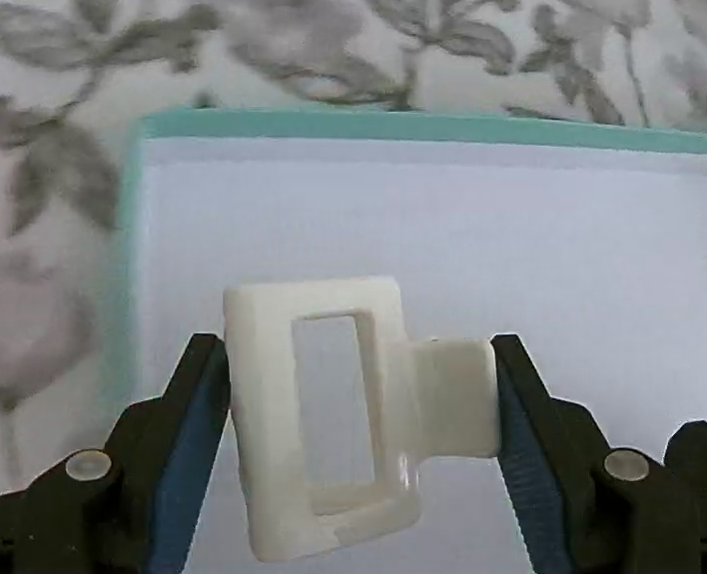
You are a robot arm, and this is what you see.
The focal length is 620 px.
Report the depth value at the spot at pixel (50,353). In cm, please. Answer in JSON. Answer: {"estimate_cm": 17.1}
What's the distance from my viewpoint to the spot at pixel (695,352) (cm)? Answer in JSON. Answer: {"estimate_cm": 21.6}
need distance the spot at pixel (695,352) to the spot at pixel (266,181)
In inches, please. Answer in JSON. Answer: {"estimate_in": 6.9}
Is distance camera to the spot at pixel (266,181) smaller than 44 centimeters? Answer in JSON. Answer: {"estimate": true}
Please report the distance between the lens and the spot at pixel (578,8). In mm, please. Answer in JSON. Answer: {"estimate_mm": 244}
